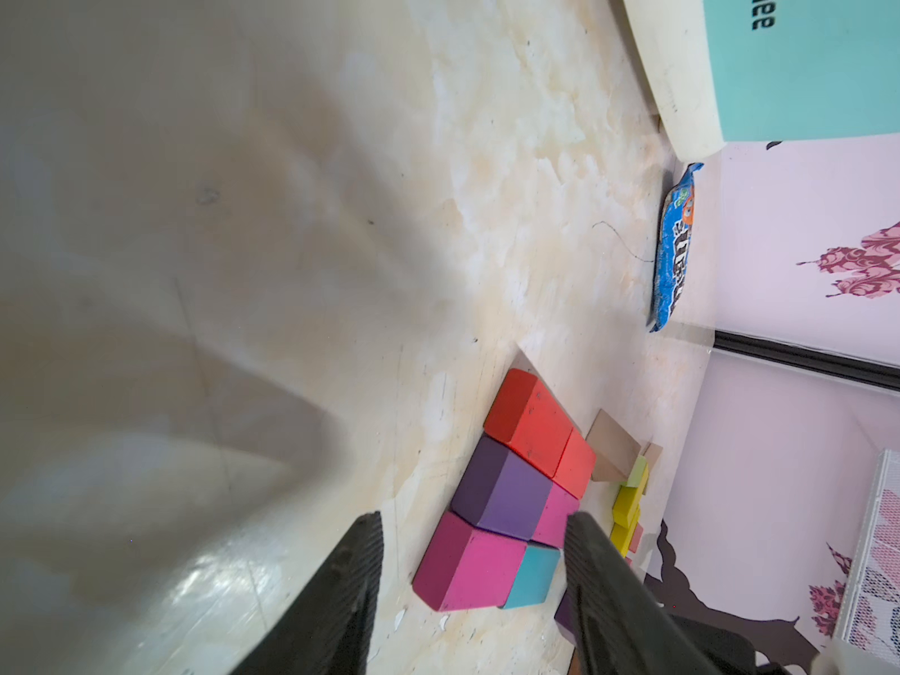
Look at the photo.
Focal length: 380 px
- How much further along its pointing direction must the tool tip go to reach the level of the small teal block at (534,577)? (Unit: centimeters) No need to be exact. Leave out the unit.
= 6
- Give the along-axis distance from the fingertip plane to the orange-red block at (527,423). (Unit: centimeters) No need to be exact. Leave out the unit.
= 6
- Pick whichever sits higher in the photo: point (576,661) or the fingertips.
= the fingertips
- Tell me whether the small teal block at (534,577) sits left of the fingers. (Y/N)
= N
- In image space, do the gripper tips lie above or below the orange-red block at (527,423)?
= below
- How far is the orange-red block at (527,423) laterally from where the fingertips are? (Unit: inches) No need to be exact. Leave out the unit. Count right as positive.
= +1
